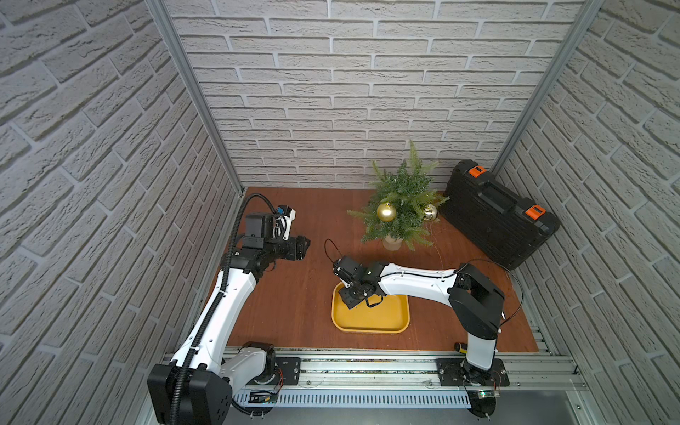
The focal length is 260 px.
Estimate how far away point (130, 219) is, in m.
0.640
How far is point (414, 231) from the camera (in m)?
0.828
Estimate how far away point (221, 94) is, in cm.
91.7
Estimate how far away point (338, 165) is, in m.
1.168
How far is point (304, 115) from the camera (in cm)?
98.1
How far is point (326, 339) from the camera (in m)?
0.818
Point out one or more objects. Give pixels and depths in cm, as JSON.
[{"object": "black plastic tool case", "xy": [506, 227], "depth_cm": 86.3}, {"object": "aluminium base rail", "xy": [290, 371], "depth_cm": 75.0}]
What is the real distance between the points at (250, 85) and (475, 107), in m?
0.819
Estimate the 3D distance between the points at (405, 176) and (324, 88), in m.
0.434
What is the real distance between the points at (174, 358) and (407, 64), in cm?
95.9
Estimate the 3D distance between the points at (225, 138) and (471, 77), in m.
0.957
